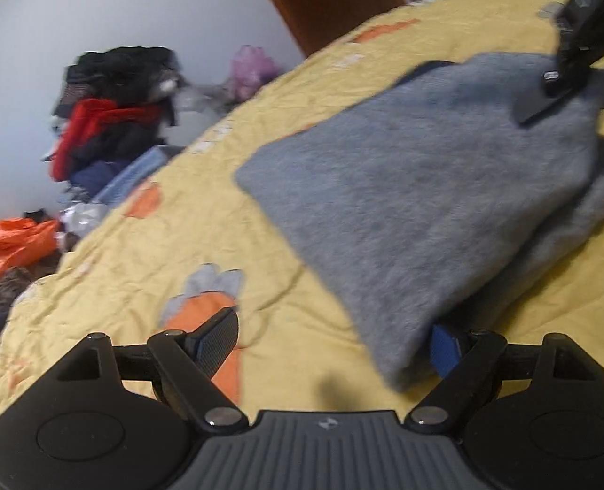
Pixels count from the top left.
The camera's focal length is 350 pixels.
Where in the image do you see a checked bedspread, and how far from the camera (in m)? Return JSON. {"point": null, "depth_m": null}
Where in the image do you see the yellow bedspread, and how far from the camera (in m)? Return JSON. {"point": [217, 246], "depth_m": 0.34}
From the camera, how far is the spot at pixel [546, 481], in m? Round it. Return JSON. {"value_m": 0.04}
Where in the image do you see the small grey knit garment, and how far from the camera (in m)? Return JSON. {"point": [406, 180], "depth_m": 0.18}
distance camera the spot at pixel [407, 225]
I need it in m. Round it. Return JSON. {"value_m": 0.16}
